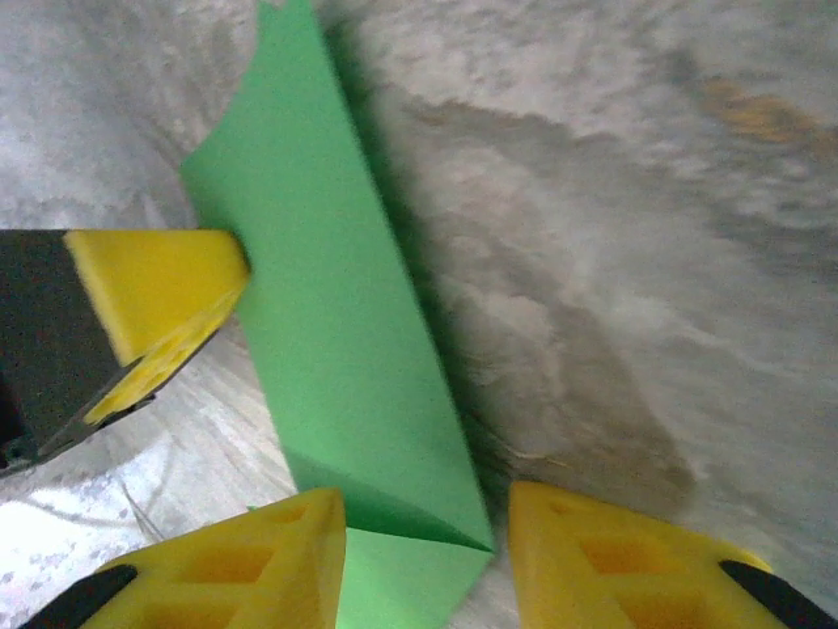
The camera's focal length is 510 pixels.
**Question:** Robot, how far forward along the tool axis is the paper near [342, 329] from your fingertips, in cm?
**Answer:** approximately 3.2 cm

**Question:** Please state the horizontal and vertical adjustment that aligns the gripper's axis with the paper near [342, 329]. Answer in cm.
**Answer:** 1.8 cm to the left, 2.0 cm up

